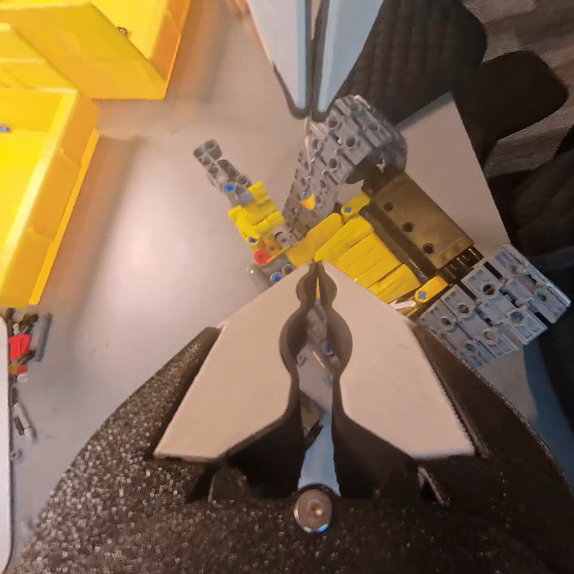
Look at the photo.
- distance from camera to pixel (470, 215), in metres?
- 0.274 metres.
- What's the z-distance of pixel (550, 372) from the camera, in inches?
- 8.9 inches.
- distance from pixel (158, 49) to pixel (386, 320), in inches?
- 14.3 inches.
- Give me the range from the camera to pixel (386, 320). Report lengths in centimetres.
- 9.7 centimetres.
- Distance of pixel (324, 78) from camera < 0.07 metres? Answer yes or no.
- No.
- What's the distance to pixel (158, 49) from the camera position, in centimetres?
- 33.6 centimetres.
